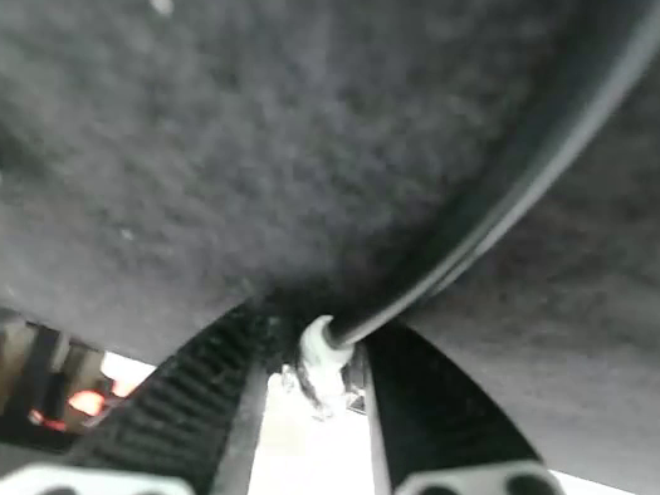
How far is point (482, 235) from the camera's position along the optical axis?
0.07 metres

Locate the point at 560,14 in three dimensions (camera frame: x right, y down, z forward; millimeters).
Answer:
(17, -17, 41)

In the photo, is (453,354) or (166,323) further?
(166,323)

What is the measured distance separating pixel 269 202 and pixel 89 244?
5.8 centimetres

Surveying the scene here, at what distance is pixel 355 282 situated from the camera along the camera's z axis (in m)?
0.10

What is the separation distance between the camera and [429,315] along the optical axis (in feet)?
0.34

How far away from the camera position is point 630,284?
0.242 feet

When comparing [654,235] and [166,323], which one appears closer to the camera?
[654,235]

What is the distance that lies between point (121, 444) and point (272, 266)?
0.120 feet

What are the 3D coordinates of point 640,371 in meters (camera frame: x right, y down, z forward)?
(0.055, 0.022, 0.101)

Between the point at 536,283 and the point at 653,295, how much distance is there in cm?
1.5

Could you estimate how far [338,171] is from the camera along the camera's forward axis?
67 mm

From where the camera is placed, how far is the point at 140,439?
8.8cm

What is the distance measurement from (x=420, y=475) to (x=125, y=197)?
61mm

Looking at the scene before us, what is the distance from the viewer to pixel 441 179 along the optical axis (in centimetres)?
6.3

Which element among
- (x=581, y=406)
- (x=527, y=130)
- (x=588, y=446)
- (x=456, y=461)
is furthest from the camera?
(x=588, y=446)

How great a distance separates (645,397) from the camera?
114 millimetres

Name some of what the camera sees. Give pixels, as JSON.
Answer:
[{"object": "white two-prong plug", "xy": [322, 359]}]
